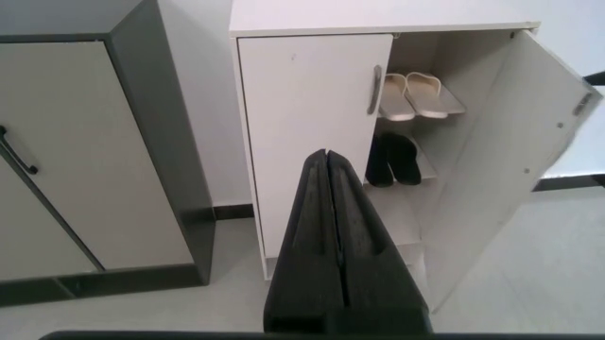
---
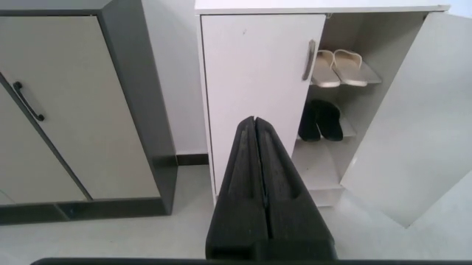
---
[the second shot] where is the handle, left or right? left
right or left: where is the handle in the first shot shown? left
